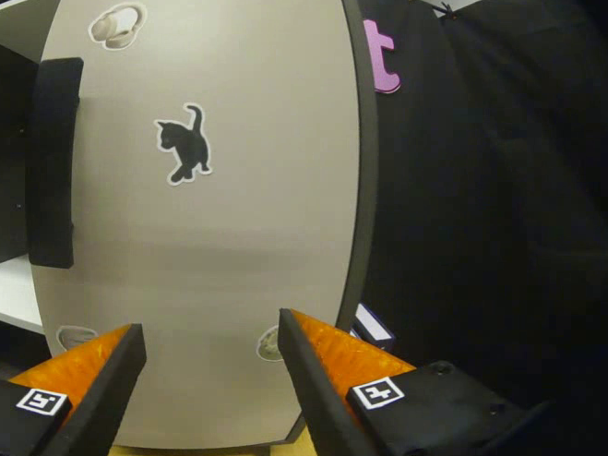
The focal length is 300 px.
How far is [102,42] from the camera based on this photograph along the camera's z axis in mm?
155

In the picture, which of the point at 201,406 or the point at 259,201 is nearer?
the point at 259,201

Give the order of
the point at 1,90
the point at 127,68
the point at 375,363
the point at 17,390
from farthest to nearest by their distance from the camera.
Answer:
the point at 1,90, the point at 127,68, the point at 375,363, the point at 17,390

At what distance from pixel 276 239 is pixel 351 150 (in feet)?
0.342

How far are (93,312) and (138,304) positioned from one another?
0.047m

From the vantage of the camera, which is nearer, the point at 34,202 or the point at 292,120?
the point at 34,202

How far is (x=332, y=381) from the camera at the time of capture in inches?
3.65

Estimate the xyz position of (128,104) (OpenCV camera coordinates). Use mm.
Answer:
(-128, -107, 176)

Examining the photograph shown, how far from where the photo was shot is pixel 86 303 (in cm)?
19.7

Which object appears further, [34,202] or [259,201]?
[259,201]

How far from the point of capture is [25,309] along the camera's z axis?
23.5 centimetres

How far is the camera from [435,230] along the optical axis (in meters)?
0.907

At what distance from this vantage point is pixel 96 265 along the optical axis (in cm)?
19.4

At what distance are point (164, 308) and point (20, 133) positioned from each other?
1.705 feet

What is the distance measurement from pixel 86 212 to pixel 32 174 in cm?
6.2

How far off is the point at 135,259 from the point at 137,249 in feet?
0.033

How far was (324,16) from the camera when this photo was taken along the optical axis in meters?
0.213

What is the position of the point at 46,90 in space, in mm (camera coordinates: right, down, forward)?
(-159, -101, 115)

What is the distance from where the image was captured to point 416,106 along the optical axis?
84.4 cm

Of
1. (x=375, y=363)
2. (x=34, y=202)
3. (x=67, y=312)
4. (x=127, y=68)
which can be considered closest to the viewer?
(x=375, y=363)

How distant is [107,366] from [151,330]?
0.149 metres

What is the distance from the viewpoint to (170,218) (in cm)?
20.4

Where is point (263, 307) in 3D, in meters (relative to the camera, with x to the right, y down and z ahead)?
(-0.031, 0.077, 0.243)
